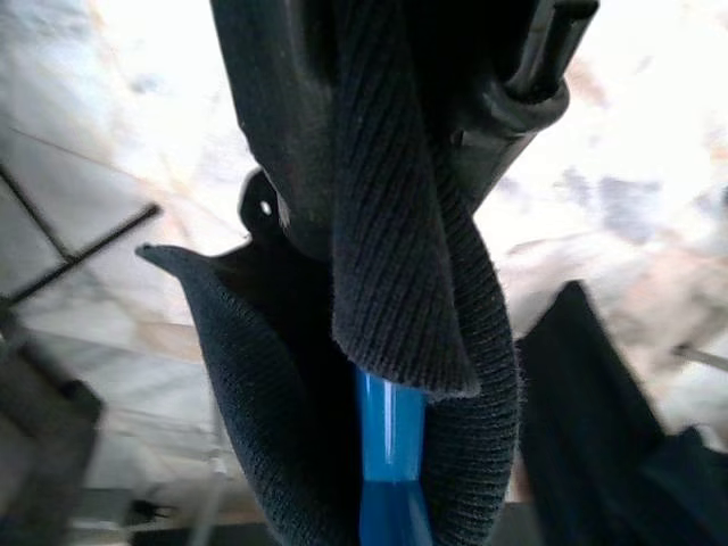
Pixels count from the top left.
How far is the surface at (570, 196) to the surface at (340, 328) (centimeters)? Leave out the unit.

93.1

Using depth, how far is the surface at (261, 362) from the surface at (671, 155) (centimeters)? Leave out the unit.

97.1

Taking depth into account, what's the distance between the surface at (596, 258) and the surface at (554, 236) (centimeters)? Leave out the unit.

12.0

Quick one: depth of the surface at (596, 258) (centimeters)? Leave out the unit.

97.2

